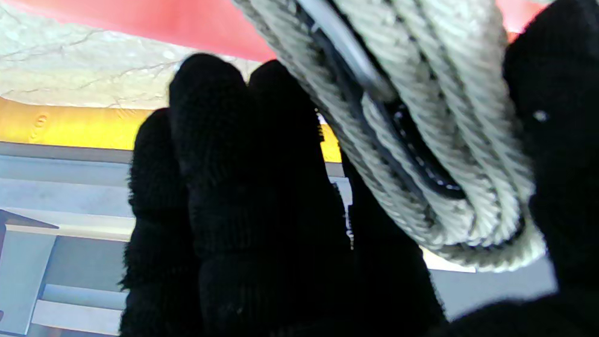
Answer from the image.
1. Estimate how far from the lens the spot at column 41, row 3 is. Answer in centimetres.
Around 12.2 centimetres
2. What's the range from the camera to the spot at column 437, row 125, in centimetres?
Around 7.5 centimetres
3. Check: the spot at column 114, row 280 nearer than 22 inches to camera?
Yes
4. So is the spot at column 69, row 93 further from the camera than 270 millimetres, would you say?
Yes
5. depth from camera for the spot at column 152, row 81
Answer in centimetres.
Around 36.4 centimetres
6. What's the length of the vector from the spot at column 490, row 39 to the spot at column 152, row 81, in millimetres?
Around 368 millimetres
